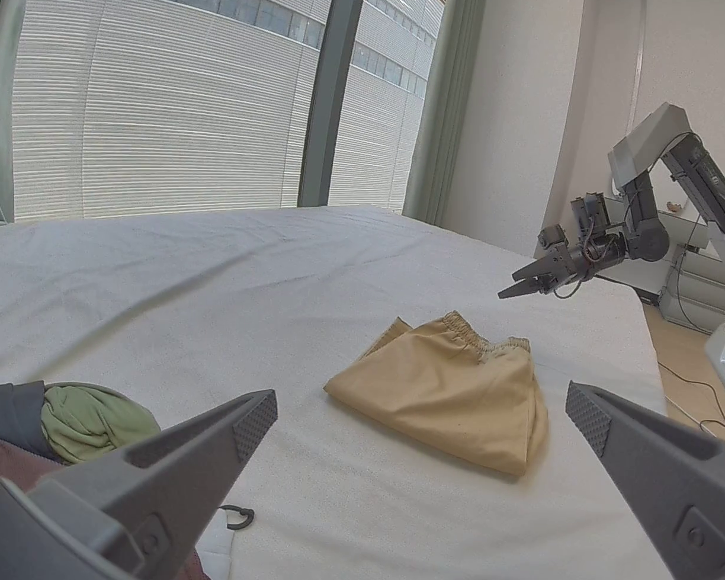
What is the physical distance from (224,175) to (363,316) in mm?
1069

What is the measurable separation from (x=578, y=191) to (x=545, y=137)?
0.775 meters

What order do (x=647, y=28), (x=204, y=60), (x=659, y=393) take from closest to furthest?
(x=659, y=393), (x=204, y=60), (x=647, y=28)

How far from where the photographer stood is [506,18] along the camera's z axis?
4.983ft

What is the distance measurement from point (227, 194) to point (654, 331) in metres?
2.691

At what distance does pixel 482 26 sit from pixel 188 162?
86.63 inches

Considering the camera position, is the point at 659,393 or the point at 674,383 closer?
the point at 659,393

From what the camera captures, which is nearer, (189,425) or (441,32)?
(189,425)

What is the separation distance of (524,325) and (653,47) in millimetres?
2993

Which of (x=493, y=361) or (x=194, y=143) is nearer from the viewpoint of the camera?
(x=493, y=361)

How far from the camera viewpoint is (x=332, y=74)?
1.301 metres

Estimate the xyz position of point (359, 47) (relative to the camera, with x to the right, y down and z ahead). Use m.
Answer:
(-0.063, -1.302, 1.363)

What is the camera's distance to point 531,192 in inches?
71.20

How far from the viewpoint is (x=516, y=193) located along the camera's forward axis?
1867 mm

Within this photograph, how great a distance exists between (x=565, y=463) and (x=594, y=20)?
3.121 metres

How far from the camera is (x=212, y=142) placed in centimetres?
116.3

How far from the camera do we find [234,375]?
1.301 ft

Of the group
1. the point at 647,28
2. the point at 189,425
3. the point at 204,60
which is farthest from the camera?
the point at 647,28

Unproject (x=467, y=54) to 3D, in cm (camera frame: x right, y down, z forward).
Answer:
(69.4, -164.6, 168.0)

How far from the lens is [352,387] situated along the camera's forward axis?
381 mm

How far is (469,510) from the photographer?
26.1 centimetres

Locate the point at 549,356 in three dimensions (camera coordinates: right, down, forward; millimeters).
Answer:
(342, 136, 507)

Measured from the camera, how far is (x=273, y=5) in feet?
3.328
